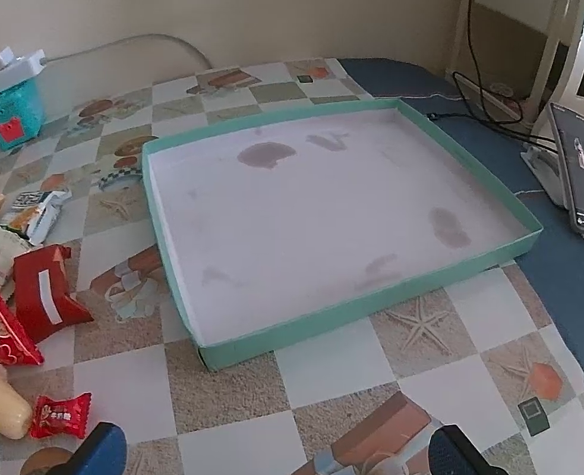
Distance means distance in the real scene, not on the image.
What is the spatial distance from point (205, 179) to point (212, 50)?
31.8cm

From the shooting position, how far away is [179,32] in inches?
18.70

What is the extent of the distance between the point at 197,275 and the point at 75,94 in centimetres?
43.8

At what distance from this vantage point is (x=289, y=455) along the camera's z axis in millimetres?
164

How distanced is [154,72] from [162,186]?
0.304 m

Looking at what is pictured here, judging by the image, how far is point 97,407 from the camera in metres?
0.177

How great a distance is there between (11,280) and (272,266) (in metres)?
0.213

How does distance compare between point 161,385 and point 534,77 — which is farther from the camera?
point 534,77

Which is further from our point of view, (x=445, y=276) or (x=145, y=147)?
(x=145, y=147)

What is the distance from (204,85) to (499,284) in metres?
0.442

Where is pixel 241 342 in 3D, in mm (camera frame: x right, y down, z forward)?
(-27, 55, 185)

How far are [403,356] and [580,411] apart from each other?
0.479 ft

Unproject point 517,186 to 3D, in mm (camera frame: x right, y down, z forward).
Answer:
(248, -69, 351)

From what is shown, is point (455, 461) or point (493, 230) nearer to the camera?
point (455, 461)

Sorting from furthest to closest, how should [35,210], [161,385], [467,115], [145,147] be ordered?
1. [467,115]
2. [145,147]
3. [35,210]
4. [161,385]

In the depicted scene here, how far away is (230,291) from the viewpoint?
9.29 inches

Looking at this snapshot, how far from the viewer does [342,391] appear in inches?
7.55

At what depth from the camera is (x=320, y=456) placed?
16.3 cm

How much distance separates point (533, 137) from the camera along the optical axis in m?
0.405

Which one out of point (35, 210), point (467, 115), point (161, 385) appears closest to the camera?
point (161, 385)

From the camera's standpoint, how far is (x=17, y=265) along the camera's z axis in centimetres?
21.9

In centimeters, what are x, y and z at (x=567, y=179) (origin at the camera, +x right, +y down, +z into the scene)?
(29.5, -8.1, 31.1)

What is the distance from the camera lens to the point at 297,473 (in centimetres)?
15.6
